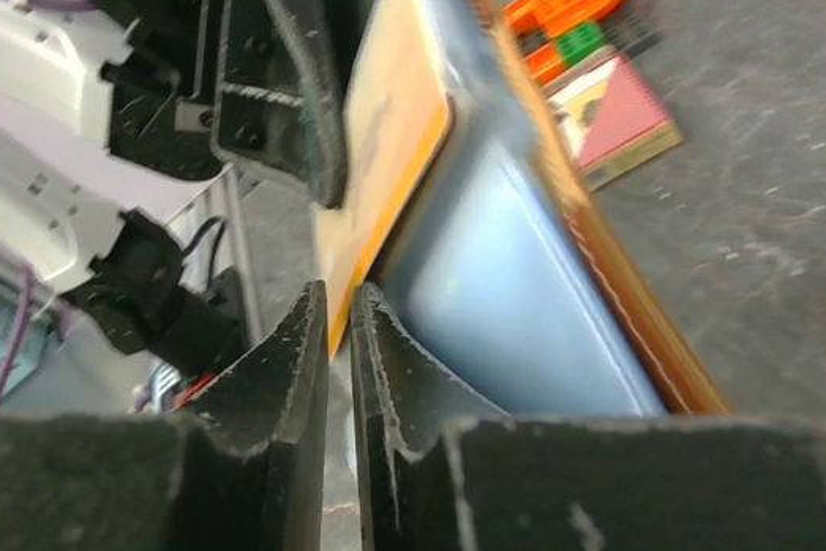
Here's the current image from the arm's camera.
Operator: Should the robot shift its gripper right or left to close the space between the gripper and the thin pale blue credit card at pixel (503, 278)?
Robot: Right.
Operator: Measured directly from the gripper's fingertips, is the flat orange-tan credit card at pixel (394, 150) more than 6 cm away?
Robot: No.
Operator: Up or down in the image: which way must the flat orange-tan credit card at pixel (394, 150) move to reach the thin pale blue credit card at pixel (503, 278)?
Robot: Down.
